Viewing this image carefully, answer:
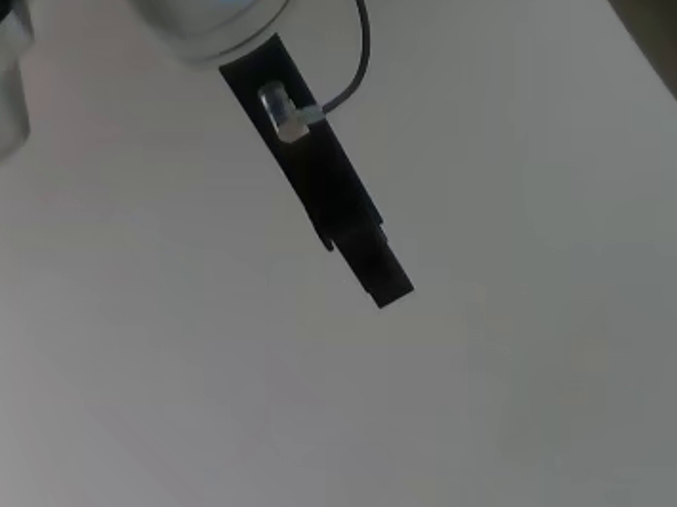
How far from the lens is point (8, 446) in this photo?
70.6 centimetres

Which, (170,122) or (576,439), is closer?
(576,439)

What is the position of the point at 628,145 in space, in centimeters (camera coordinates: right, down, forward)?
(15.3, -5.7, 62.1)

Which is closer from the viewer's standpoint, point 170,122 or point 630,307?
point 630,307

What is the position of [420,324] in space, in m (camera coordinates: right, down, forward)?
(0.044, 0.039, 0.630)

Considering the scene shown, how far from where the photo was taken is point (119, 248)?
73.1 cm

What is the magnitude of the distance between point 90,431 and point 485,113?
29.7 centimetres

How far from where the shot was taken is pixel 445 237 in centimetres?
64.3

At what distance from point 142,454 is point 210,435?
0.045 m

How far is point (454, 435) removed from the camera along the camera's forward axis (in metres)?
0.599

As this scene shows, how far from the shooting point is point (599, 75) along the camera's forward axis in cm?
64.4

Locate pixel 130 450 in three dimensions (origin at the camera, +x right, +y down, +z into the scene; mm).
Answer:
(-121, 115, 672)

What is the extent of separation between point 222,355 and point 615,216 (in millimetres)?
234

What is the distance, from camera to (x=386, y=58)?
0.706 metres

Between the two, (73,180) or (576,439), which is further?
(73,180)

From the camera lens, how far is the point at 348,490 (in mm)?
610

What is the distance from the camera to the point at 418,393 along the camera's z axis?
24.23 inches

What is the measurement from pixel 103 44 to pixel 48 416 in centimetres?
26.5

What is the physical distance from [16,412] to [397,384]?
24.9cm

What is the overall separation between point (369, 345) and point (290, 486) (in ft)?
0.286

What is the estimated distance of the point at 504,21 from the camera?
0.682m
